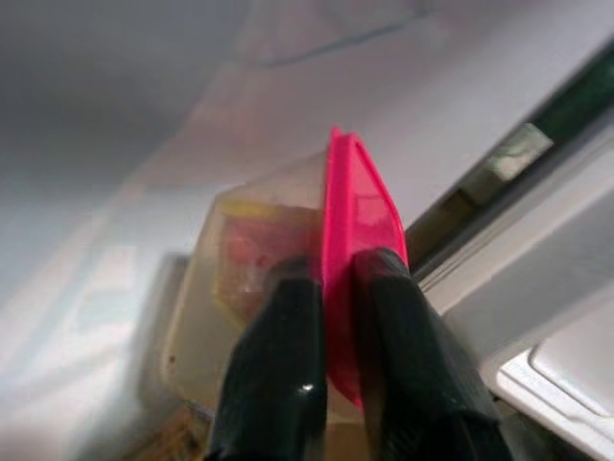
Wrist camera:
Could you estimate how much farther point [131, 179] is from the camera than point [140, 311]? (Unit: cm)
5.5cm

Give me the depth of point [173, 273]. (Unit: cm)
20.4cm

Point [503, 154] is how far from the camera? (Unit: cm)
26.6cm

